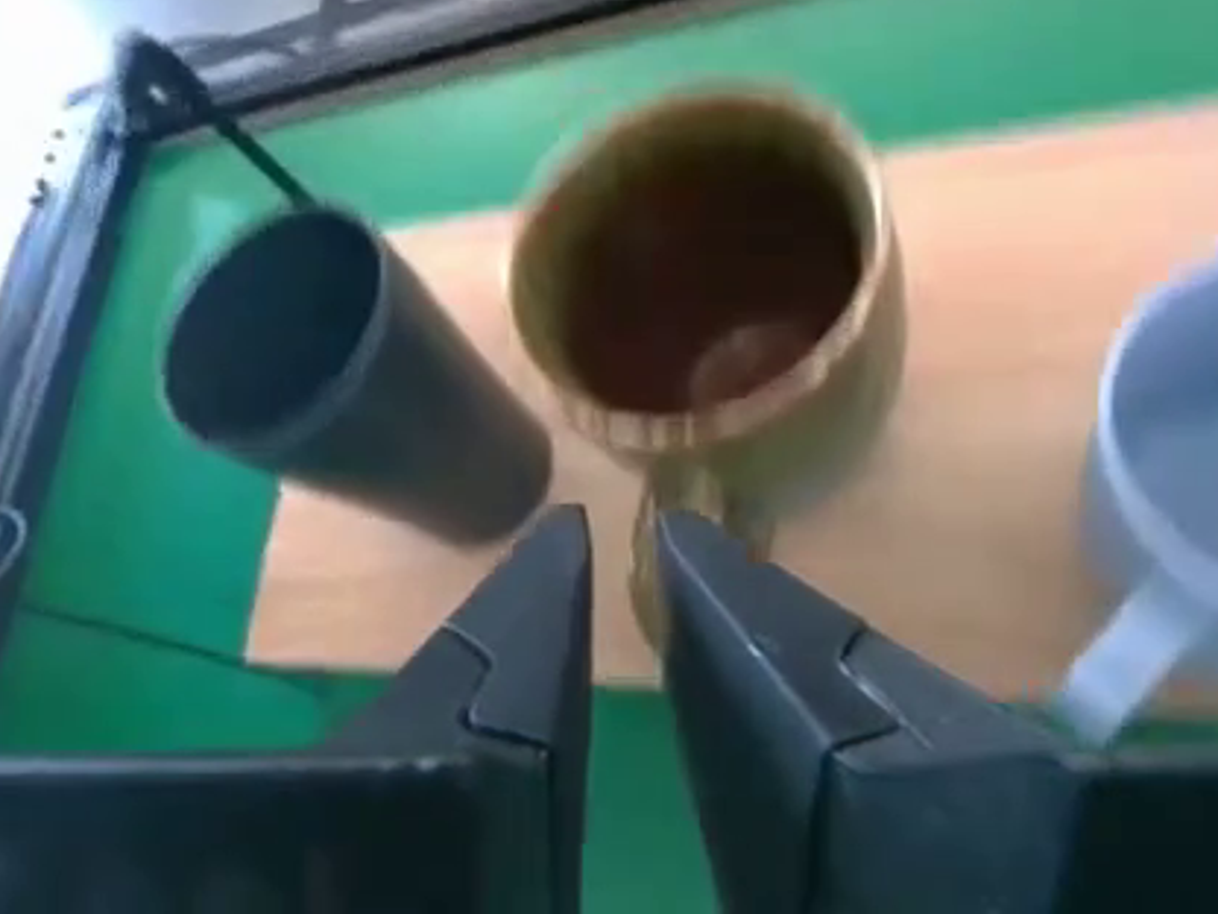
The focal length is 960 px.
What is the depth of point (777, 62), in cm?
45.7
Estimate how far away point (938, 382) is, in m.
0.316
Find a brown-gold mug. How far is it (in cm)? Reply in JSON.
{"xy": [707, 273], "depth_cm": 30.5}
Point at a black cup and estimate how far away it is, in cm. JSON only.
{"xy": [373, 391], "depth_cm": 25.0}
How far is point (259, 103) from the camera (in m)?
0.602
